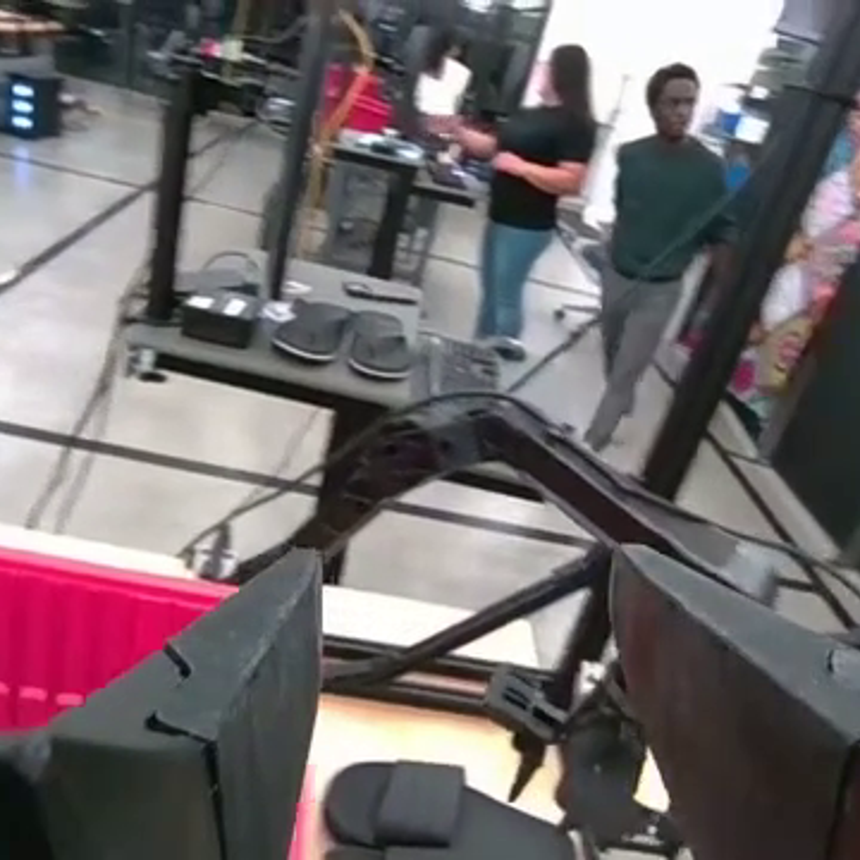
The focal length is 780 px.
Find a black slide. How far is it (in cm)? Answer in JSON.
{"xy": [378, 335], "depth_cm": 133.2}
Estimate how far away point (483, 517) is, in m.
2.881
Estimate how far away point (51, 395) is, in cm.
285.5
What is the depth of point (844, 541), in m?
3.159
